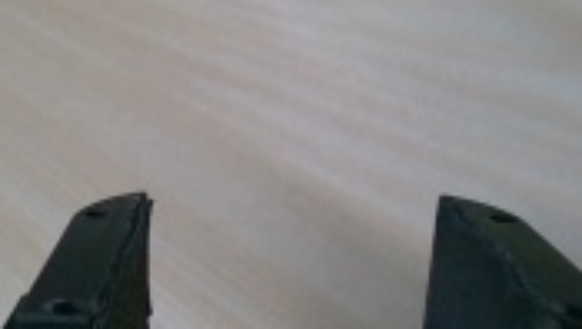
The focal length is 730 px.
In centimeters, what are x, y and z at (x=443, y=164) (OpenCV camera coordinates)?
(3.2, 0.0, 15.8)

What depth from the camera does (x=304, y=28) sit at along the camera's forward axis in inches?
7.28

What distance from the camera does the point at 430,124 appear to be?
16.3 cm

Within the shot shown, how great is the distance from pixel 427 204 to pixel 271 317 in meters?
0.041

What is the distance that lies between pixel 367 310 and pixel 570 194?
4.6 centimetres

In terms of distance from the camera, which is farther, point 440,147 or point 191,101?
point 191,101

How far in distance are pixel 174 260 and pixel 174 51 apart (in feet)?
0.197

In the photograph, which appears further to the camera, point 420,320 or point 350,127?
point 350,127

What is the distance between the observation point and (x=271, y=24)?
189 mm

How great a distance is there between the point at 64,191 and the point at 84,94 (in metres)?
0.029

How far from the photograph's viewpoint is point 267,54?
0.185 m

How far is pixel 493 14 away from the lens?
6.67 inches

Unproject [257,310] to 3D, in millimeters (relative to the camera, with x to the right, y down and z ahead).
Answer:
(-8, 32, 157)

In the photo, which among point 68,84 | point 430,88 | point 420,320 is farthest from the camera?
point 68,84

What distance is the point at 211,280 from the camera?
0.163m

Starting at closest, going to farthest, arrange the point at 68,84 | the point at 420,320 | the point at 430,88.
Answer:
the point at 420,320, the point at 430,88, the point at 68,84

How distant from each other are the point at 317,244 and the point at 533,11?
0.231 ft

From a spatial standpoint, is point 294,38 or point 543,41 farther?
point 294,38

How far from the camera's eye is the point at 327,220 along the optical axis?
0.527ft

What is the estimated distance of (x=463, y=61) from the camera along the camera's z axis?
0.167 meters

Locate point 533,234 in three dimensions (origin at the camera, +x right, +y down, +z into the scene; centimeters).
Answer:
(2.9, 0.9, 9.0)

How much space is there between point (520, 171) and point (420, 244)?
0.025 metres

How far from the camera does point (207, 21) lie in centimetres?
19.6
